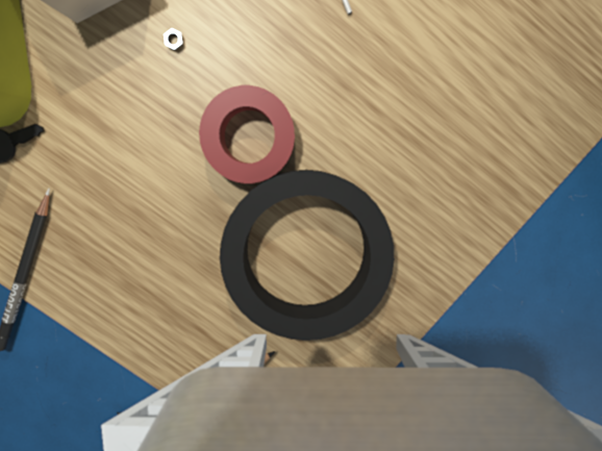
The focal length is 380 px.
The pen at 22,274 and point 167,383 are 12 cm apart.
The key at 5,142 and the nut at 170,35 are 12 cm apart.
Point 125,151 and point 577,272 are 31 cm apart.
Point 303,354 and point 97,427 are 16 cm apart.
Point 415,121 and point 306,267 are 11 cm apart.
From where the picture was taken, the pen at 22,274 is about 24 cm away.
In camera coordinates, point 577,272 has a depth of 26 cm.
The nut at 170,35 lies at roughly 23 cm from the camera.
